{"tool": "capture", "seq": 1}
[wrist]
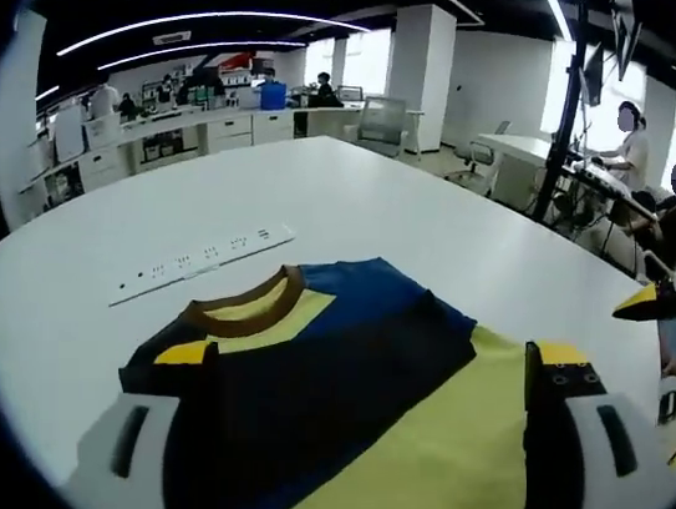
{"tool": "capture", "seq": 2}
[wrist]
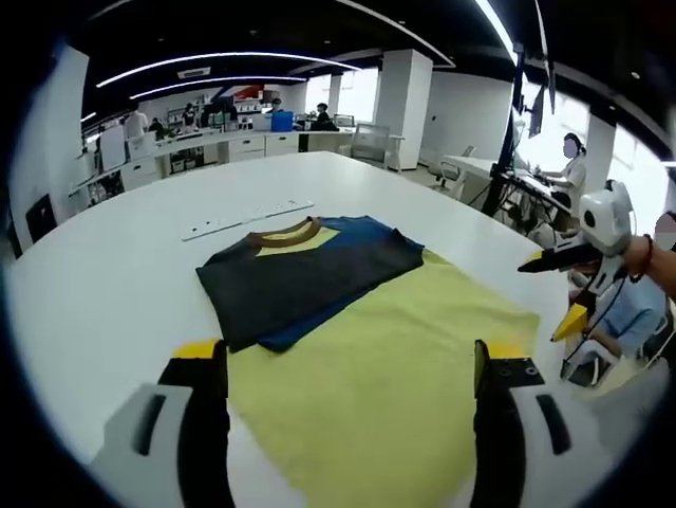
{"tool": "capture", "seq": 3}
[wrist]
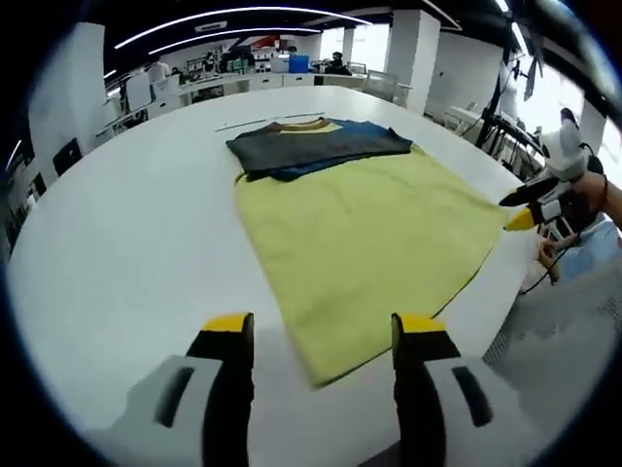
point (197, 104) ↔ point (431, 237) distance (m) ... 1.02
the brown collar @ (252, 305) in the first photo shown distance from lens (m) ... 0.27
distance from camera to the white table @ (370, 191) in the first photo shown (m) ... 0.53
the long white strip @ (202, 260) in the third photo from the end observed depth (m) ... 0.33
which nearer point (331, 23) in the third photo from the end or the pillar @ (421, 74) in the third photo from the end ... pillar @ (421, 74) in the third photo from the end
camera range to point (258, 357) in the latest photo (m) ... 0.11
